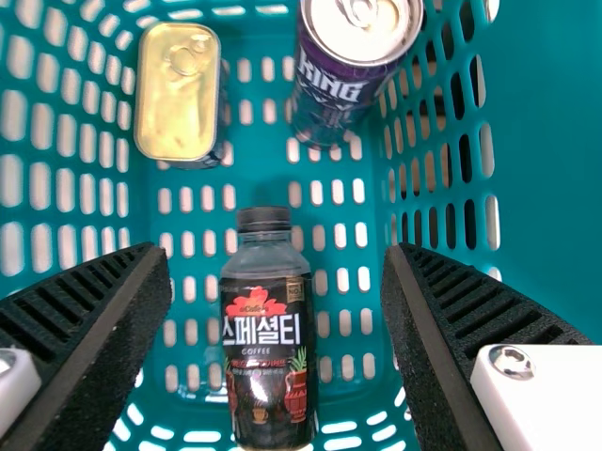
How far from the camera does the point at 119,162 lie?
0.906ft

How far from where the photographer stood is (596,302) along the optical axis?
0.119 m

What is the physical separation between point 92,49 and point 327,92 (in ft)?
0.583

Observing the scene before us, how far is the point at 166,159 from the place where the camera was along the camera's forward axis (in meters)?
0.263

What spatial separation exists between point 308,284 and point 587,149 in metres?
0.172

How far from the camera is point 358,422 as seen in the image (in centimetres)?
27.3

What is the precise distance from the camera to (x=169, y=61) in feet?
0.884

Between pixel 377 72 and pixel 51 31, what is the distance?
7.70 inches

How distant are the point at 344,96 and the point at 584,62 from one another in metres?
0.101

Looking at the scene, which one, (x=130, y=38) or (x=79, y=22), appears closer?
(x=79, y=22)

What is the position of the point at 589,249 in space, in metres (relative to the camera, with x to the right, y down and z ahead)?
(0.096, 0.010, 0.121)

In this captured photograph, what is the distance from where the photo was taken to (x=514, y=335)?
0.077m

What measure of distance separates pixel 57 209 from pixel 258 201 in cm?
14.6

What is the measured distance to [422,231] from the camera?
0.770 feet

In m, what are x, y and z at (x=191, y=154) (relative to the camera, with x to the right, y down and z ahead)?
(-0.079, -0.047, 0.262)

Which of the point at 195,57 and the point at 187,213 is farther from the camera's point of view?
the point at 187,213

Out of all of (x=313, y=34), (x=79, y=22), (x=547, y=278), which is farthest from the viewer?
(x=79, y=22)

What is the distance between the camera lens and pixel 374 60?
164mm

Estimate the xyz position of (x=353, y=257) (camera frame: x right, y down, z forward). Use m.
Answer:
(0.044, 0.032, 0.311)

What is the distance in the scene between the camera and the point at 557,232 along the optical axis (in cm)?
13.4

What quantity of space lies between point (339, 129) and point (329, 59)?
0.289 ft

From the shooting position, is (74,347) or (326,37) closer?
(74,347)

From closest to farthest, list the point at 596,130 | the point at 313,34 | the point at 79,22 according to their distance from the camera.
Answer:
the point at 596,130 < the point at 313,34 < the point at 79,22
